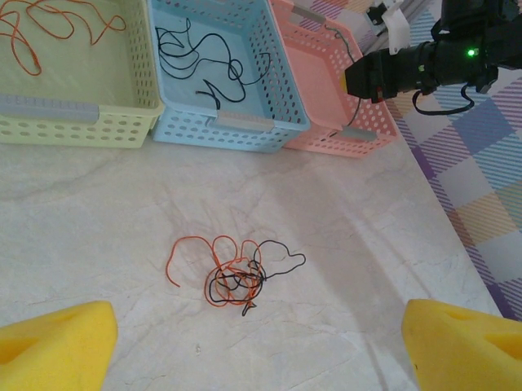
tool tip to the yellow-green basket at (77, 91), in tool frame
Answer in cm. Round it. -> 22 to the left, 2 up, 34 forward
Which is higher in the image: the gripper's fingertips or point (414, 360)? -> the gripper's fingertips
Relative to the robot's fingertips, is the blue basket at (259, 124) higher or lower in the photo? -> higher
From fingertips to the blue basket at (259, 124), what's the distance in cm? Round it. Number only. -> 33
